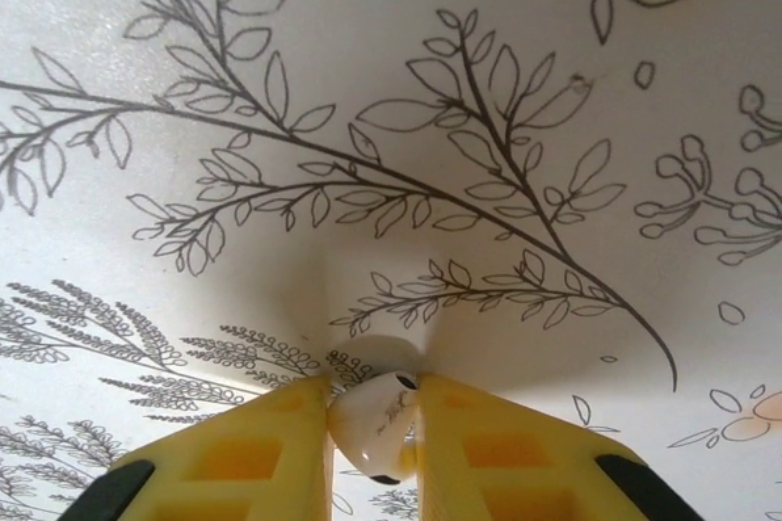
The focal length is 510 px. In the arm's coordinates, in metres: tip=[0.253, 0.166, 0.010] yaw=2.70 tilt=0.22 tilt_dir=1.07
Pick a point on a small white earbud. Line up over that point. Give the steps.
Small white earbud: at (371, 416)
Spot straight below the gripper: (372, 400)
Offset right in the image ≈ 0.000 m
Offset up in the image ≈ 0.008 m, after correcting for the viewing angle (in raw pixels, the point is below the landing spot)
Image right, in the arm's axes = (cos(yaw), sin(yaw)) = (cos(2.70), sin(2.70)) = (-0.904, 0.427)
Image up, in the arm's axes = (-sin(yaw), cos(yaw)) = (-0.427, -0.904)
Move = offset right × image right + offset up × image up = 0.000 × (-0.904, 0.427) + 0.008 × (-0.427, -0.904) = (-0.003, -0.007) m
Target = tip + move = (0.253, 0.166) + (-0.003, -0.007) = (0.250, 0.159) m
Distance to move = √((-0.003)² + (-0.007)²) = 0.008 m
Lined up before the move (within 0.02 m)? 0.008 < 0.02, so yes
